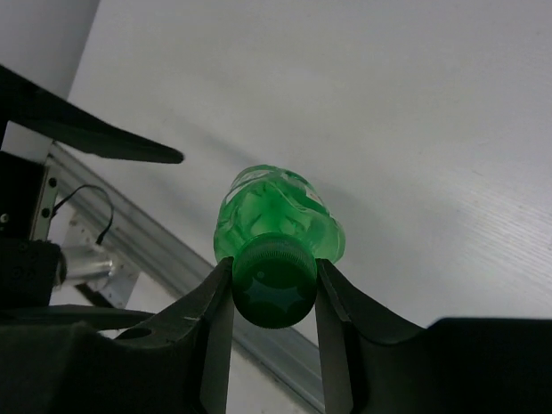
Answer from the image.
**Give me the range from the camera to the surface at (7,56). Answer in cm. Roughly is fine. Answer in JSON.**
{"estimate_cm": 63}

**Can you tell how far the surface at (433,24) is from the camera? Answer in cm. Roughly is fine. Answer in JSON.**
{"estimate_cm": 39}

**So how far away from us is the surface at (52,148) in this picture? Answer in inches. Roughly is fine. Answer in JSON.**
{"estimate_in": 28}

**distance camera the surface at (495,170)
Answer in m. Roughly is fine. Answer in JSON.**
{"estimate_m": 0.36}

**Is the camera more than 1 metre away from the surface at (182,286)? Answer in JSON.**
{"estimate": false}

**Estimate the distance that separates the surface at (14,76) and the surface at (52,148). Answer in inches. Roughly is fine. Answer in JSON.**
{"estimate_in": 25}

